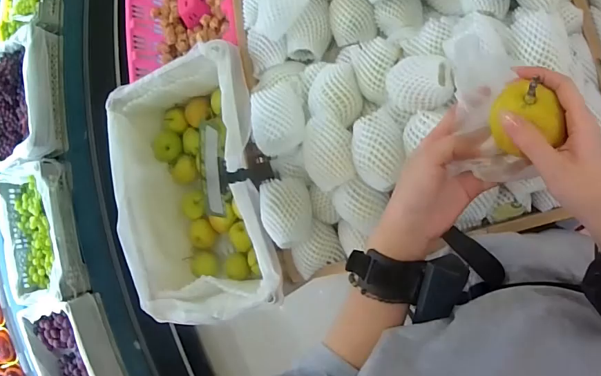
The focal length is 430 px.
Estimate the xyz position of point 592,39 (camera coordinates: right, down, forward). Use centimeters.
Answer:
(41.9, -22.7, 49.0)

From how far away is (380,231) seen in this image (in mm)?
358

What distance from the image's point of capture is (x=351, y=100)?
1.990 ft

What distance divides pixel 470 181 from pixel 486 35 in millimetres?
220

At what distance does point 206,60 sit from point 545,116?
0.598m

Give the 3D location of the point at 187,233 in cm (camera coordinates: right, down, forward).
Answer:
(-25.0, 9.6, 90.2)

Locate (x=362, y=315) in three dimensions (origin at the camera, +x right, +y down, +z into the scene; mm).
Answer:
(51, 112, 360)

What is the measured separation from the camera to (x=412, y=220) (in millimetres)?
347

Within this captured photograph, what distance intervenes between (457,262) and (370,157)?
24.0cm

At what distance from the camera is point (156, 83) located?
29.80 inches

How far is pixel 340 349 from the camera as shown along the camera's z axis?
0.361 meters

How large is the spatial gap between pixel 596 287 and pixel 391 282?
17.1 cm

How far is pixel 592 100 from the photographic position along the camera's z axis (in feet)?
1.616

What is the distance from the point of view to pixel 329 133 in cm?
58.2

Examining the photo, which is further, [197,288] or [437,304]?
[197,288]

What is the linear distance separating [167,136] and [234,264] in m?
0.298

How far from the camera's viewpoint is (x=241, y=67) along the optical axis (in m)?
0.700

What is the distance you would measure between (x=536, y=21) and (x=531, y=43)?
0.104 feet

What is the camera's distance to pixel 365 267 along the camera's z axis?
14.17 inches
